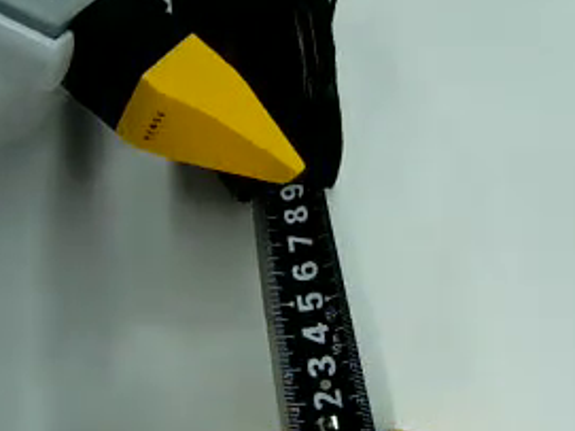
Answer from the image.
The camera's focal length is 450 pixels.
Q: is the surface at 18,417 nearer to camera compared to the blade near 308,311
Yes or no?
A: no
